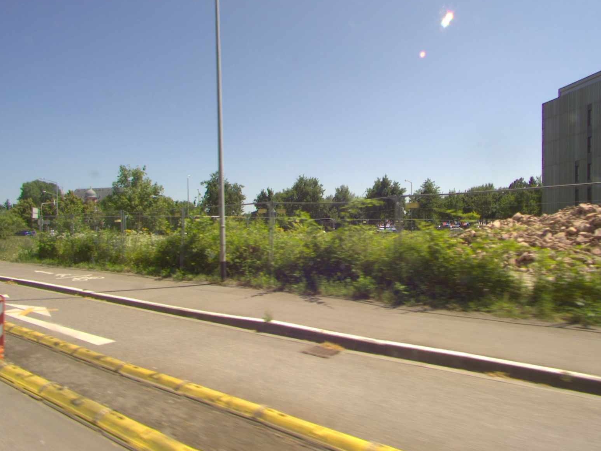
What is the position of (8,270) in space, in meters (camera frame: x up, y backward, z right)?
(-1.51, -14.02, -10.03)

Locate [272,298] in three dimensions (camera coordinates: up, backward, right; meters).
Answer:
(-1.47, -7.99, -0.56)

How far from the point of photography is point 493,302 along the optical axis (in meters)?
6.20

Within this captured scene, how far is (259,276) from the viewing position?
959 cm

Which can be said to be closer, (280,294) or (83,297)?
(280,294)

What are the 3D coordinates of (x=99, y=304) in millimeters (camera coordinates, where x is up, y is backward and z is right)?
(-1592, -8339, -4184)

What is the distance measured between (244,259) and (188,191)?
56668 millimetres

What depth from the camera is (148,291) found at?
9263 mm

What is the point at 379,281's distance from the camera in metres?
7.74

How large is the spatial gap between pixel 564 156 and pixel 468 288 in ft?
241

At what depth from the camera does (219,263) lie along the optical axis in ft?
35.7

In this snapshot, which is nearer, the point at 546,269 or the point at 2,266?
the point at 546,269

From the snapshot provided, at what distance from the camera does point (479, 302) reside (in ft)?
21.2

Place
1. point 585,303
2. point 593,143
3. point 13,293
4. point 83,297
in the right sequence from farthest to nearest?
point 593,143
point 13,293
point 83,297
point 585,303

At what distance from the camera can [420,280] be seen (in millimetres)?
7232

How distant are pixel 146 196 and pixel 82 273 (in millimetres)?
14870

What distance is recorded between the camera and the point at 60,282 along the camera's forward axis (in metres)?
10.9

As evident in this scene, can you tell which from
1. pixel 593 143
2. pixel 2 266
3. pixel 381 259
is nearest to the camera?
pixel 381 259

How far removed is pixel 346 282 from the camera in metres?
8.32

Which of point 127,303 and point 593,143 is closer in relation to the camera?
point 127,303

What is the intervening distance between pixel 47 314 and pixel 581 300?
30.1ft

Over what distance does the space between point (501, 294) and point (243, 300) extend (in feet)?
16.1

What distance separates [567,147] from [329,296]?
74078 millimetres
